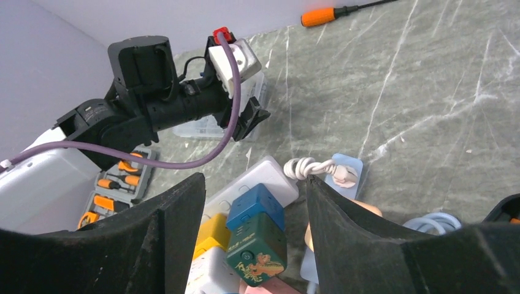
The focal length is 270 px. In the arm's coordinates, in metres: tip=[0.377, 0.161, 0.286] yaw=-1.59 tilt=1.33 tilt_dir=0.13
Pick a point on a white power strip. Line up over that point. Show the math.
White power strip: pixel (264, 174)
Going straight down, the gripper lands at: (364, 229)
Error right in the picture ≈ -0.118 m
Error up in the picture ≈ 0.079 m
Picture right, in the arm's axes = (cos(yaw), sin(yaw)) = (cos(-1.59), sin(-1.59)) = (-0.019, -1.000)
Picture up, in the arm's axes = (-sin(yaw), cos(yaw)) = (1.000, -0.019)
Move = error right * picture right + error up * picture up = -0.118 * (-0.019, -1.000) + 0.079 * (1.000, -0.019) = (0.081, 0.116) m
Target = tip + move = (0.377, 0.161) + (0.081, 0.116) = (0.458, 0.277) m
Length of the move = sqrt(0.081^2 + 0.116^2) = 0.141 m
Lined up to begin with (within 0.02 m)? 0.141 >= 0.02, so no
